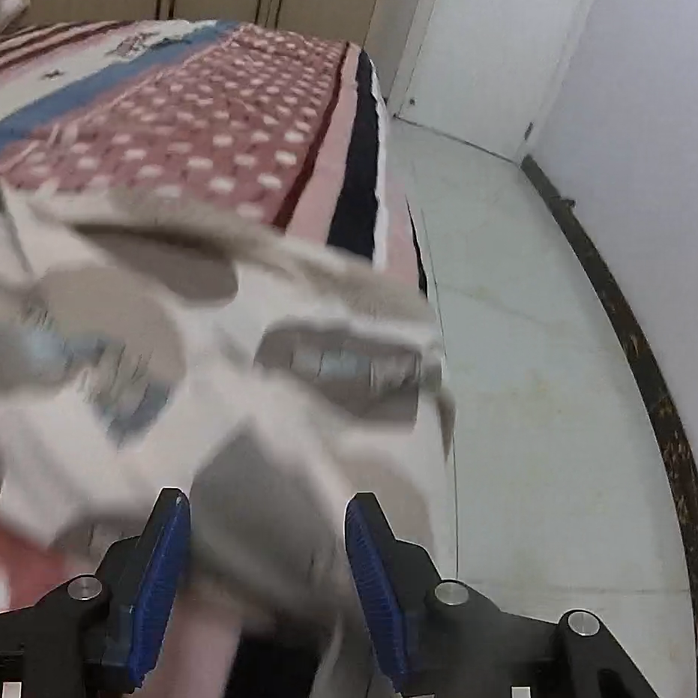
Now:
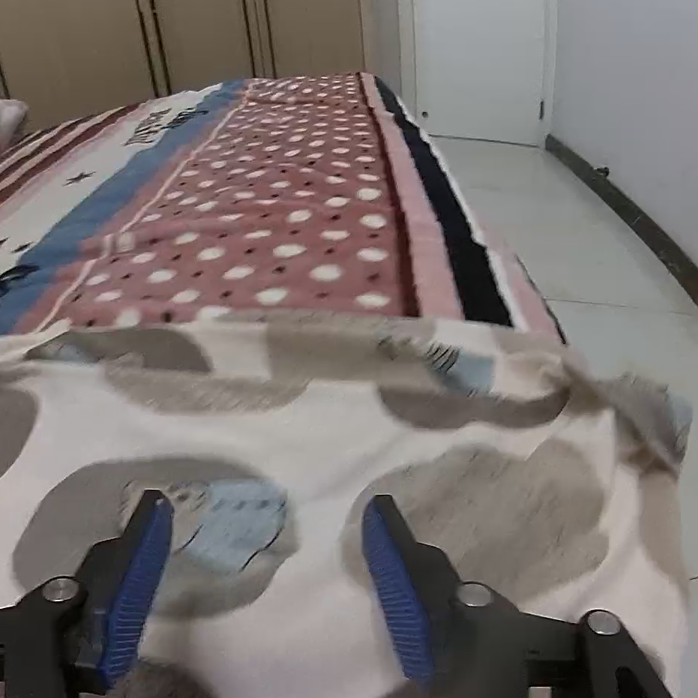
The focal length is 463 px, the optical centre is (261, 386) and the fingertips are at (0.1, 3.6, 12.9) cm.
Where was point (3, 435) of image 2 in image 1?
out of view
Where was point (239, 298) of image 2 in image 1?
[141, 188]
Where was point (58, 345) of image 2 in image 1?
out of view
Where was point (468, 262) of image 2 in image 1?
[357, 207]
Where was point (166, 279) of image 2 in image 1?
[91, 166]
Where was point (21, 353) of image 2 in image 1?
out of view
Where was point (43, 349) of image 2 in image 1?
out of view
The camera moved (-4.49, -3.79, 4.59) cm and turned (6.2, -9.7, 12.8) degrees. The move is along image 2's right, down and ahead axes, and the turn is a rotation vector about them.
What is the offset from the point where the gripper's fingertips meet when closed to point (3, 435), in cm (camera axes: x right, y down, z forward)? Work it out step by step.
Match in image 1: out of view, so can't triangulate
Estimated depth ≈ 22.2 cm
Right of the camera ≈ -14.0 cm
Down from the camera ≈ 2.7 cm
Offset = (right, down, depth) - fingertips = (-14.0, 2.7, 22.2) - (0.1, 3.6, 12.9) = (-14.1, -0.9, 9.3) cm
Between the fingers? no
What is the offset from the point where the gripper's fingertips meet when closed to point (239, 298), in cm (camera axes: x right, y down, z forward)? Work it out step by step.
Match in image 1: (141, 188)
Lens distortion: too large to triangulate
Estimated depth ≈ 28.5 cm
Right of the camera = (x - centre x) × depth / focal length = (239 - 261) × 28.5 / 463 = -1.4 cm
Down from the camera = (y - centre y) × depth / focal length = (298 - 386) × 28.5 / 463 = -5.4 cm
Offset = (right, down, depth) - fingertips = (-1.4, -5.4, 28.5) - (0.1, 3.6, 12.9) = (-1.5, -9.0, 15.6) cm
Between the fingers? no
